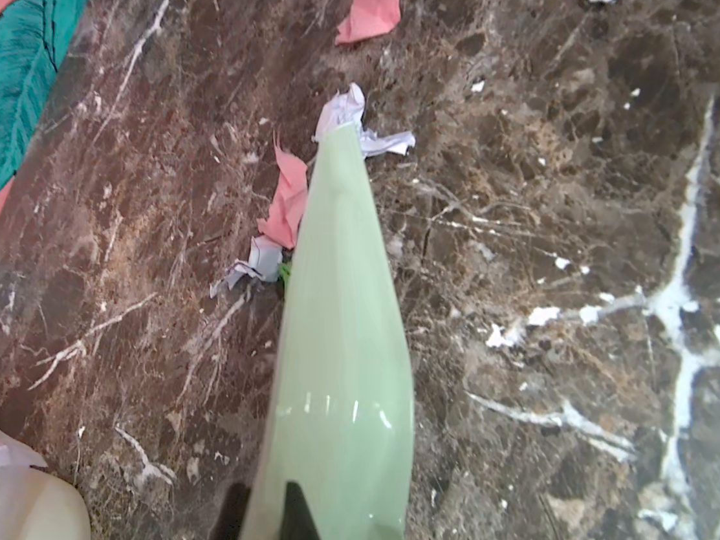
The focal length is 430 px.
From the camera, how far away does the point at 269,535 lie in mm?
75

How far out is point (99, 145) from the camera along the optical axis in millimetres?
401

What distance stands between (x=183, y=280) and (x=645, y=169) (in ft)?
0.988

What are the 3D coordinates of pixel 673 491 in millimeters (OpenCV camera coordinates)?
(134, 91, 231)

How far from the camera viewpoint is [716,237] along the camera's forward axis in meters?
0.247

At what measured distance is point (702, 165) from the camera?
0.255 meters

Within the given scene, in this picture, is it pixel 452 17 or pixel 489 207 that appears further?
pixel 452 17

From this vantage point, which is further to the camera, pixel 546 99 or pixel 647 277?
pixel 546 99

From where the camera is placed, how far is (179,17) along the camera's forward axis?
1.320ft

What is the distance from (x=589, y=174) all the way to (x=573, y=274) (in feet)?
0.172

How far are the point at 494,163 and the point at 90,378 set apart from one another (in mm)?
350

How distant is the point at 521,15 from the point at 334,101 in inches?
4.87

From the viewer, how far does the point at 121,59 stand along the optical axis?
1.379ft

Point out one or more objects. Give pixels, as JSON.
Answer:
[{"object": "pale green dustpan", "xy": [334, 320]}]

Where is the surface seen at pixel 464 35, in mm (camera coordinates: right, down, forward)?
(65, -146, 307)

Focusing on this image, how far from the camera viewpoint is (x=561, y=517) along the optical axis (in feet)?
0.783

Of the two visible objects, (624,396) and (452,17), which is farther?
(452,17)

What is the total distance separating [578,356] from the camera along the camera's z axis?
0.824ft
